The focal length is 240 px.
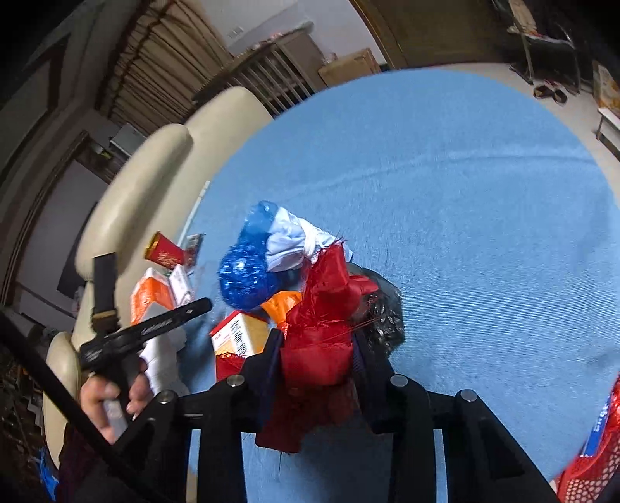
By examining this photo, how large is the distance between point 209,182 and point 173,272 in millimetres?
330

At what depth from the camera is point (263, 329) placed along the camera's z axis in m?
0.212

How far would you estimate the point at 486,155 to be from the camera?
7.27 inches

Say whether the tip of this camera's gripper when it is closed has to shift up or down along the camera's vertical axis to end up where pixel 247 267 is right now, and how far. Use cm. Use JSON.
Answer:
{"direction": "up", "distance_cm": 4.0}

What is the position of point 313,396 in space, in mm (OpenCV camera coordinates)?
(0, 50, 88)

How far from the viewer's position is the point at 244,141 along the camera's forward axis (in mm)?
709

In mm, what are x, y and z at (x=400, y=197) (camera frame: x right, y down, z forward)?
(90, -78, 227)

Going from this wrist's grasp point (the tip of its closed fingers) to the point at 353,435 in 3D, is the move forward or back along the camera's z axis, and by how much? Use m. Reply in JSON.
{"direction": "forward", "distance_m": 0.022}

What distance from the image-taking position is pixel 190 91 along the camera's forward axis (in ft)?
6.915

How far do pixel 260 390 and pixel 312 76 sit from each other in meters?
2.173

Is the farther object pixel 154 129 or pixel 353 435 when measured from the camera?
pixel 154 129

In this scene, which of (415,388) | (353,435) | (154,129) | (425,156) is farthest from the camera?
(154,129)

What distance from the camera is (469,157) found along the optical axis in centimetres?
19.7

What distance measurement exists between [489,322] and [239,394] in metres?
0.166

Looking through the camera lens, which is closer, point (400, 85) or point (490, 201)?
point (490, 201)

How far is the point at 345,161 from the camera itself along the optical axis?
0.303 meters

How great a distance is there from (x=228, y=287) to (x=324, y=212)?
14.3 centimetres

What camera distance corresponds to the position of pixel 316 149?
359mm

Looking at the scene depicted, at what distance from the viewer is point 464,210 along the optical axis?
18.1cm

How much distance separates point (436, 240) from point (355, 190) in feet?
0.394

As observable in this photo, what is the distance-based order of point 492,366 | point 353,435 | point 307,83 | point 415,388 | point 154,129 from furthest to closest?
point 154,129 → point 307,83 → point 353,435 → point 492,366 → point 415,388

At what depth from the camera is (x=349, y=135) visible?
331 mm

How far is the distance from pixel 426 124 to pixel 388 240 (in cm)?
19.6

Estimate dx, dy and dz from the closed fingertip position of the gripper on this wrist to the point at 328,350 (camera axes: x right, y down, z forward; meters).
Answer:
(0.005, -0.008, -0.047)

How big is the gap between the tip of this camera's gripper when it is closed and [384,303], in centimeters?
5.2

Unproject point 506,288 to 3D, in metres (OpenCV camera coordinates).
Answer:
(0.146, 0.013, 0.135)
